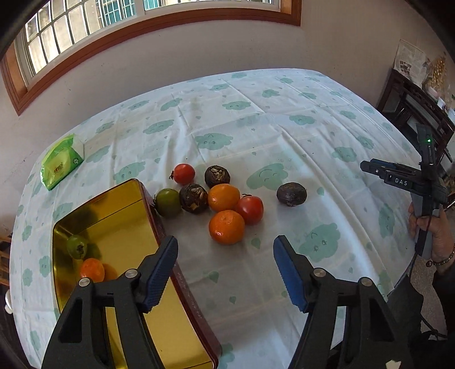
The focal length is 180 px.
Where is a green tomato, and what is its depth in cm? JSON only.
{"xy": [168, 206], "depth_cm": 20.5}
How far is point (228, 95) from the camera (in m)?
0.41
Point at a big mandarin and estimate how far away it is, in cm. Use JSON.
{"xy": [92, 268], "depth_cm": 15.6}
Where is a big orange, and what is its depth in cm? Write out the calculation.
Position in the image: (226, 226)
Opposite edges: (208, 227), (244, 227)
Apparent size = 244 − 208 = 36 px
Physical size ≈ 3.9 cm
Depth = focal length × physical size ÷ apparent size = 180 × 3.9 ÷ 36 = 19.5 cm
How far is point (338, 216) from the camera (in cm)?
21.0
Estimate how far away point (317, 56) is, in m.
0.72
